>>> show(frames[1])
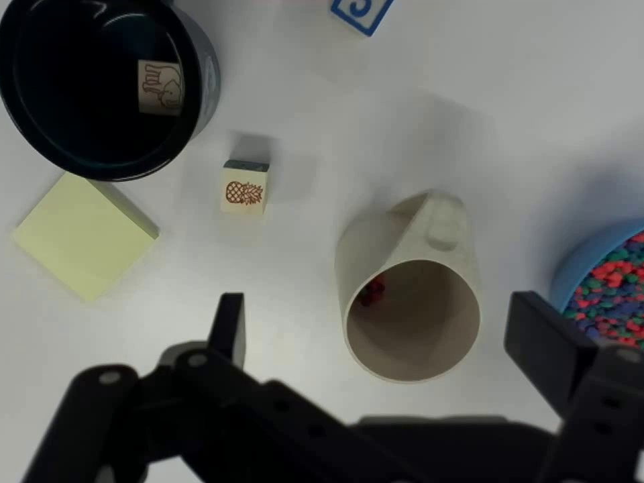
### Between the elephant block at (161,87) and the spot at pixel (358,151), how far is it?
roughly 0.139 meters

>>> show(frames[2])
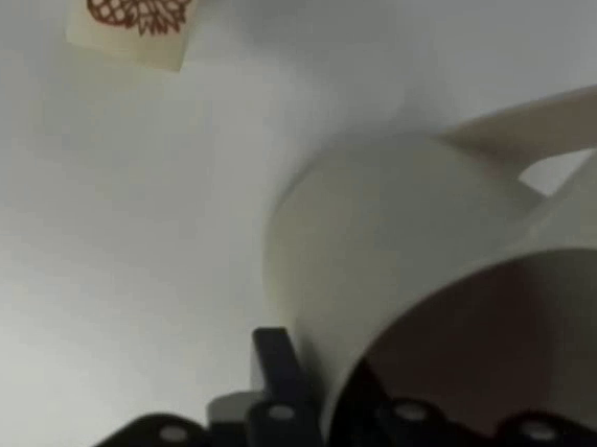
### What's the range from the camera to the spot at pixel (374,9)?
roughly 0.228 meters

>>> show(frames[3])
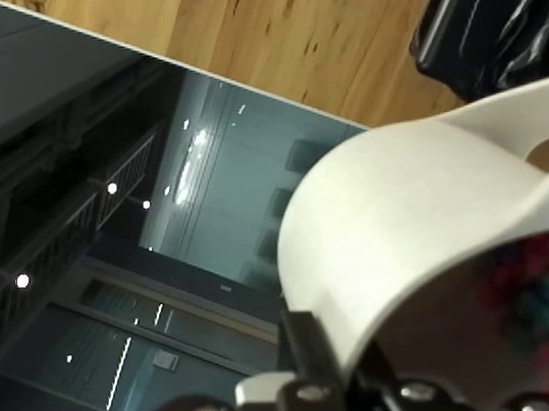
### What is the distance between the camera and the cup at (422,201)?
roughly 0.161 meters

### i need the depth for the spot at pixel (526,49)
roughly 1.624 meters

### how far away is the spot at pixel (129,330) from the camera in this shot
roughly 6.006 meters

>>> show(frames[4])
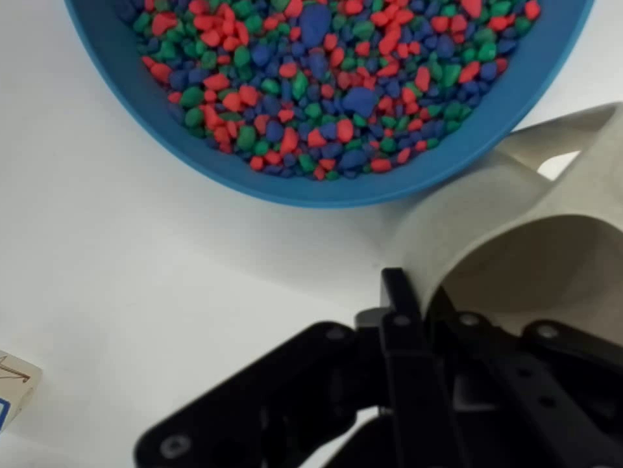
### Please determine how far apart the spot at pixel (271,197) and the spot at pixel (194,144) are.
roughly 0.037 meters

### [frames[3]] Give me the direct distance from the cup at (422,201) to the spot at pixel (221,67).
roughly 1.762 meters

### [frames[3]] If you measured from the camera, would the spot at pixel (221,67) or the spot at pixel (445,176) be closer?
the spot at pixel (445,176)

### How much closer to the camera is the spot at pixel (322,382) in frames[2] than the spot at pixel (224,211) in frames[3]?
6.216 meters

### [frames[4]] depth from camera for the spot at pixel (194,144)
roughly 0.185 meters

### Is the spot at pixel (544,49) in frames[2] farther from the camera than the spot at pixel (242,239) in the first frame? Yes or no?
no

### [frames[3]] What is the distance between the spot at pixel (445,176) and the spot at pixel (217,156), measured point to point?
roughly 6.146 meters

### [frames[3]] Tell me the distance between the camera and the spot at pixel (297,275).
roughly 0.182 meters

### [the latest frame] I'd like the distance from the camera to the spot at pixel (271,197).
roughly 0.178 meters

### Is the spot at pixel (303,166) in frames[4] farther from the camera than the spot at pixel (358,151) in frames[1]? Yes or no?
no

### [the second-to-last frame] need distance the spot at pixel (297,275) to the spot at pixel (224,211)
roughly 6.196 meters

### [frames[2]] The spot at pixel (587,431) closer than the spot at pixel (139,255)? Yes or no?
yes

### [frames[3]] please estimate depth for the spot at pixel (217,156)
roughly 6.279 meters

